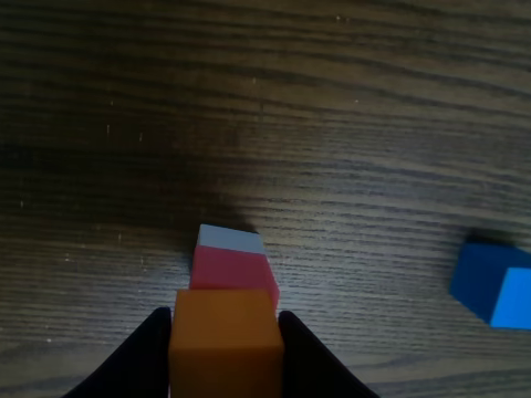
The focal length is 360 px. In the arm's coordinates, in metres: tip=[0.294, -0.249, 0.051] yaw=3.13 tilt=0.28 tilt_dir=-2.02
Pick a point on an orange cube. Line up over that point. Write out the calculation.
Orange cube: pixel (225, 345)
Where the gripper would land: (221, 332)
Offset right in the picture ~ 0.000 m
Offset up in the picture ~ 0.005 m (as if seen from straight overhead; perspective puts the point's pixel below the landing spot)
Picture right, in the arm's axes = (cos(yaw), sin(yaw)) = (cos(3.13), sin(3.13)) = (-1.000, 0.012)
Picture up, in the arm's axes = (-sin(yaw), cos(yaw)) = (-0.012, -1.000)
Move = offset right * picture right + offset up * picture up = 0.000 * (-1.000, 0.012) + 0.005 * (-0.012, -1.000) = (0.000, -0.005) m
Target = tip + move = (0.294, -0.249) + (0.000, -0.005) = (0.294, -0.254) m
Length of the move = sqrt(0.000**2 + (-0.005)**2) = 0.005 m
Lined up already (within 0.02 m)? 0.005 < 0.02, so yes
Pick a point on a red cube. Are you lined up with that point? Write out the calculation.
Red cube: pixel (233, 269)
Where the gripper would land: (221, 332)
Offset right in the picture ~ 0.006 m
Offset up in the picture ~ 0.007 m
Picture right, in the arm's axes = (cos(yaw), sin(yaw)) = (cos(3.13), sin(3.13)) = (-1.000, 0.012)
Picture up, in the arm's axes = (-sin(yaw), cos(yaw)) = (-0.012, -1.000)
Move = offset right * picture right + offset up * picture up = 0.006 * (-1.000, 0.012) + 0.007 * (-0.012, -1.000) = (-0.006, -0.007) m
Target = tip + move = (0.294, -0.249) + (-0.006, -0.007) = (0.288, -0.256) m
Length of the move = sqrt((-0.006)**2 + (-0.007)**2) = 0.009 m
Lined up (within 0.02 m)? 0.009 < 0.02, so yes
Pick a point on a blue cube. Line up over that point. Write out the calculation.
Blue cube: pixel (509, 289)
Where the gripper would land: (221, 332)
Offset right in the picture ~ 0.113 m
Offset up in the picture ~ -0.008 m (as if seen from straight overhead; perspective puts the point's pixel above the landing spot)
Picture right, in the arm's axes = (cos(yaw), sin(yaw)) = (cos(3.13), sin(3.13)) = (-1.000, 0.012)
Picture up, in the arm's axes = (-sin(yaw), cos(yaw)) = (-0.012, -1.000)
Move = offset right * picture right + offset up * picture up = 0.113 * (-1.000, 0.012) + (-0.008) * (-0.012, -1.000) = (-0.113, 0.009) m
Target = tip + move = (0.294, -0.249) + (-0.113, 0.009) = (0.181, -0.240) m
Length of the move = sqrt((-0.113)**2 + 0.009**2) = 0.113 m
Lined up already (within 0.02 m)? 0.113 >= 0.02, so no
